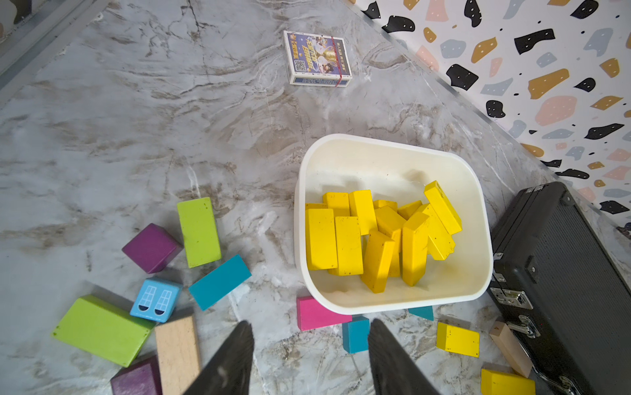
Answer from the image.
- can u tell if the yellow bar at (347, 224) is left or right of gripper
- right
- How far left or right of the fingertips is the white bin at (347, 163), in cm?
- 4.3 cm right
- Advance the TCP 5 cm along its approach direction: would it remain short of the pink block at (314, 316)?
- yes
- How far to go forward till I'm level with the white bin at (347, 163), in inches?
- 7.9 in
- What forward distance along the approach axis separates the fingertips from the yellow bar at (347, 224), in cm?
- 14.4 cm
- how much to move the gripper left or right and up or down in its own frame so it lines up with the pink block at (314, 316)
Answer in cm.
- 0.3 cm right and 11.4 cm down
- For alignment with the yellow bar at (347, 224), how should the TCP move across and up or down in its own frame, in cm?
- 3.8 cm right and 3.8 cm down
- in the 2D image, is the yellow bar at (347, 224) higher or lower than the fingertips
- higher
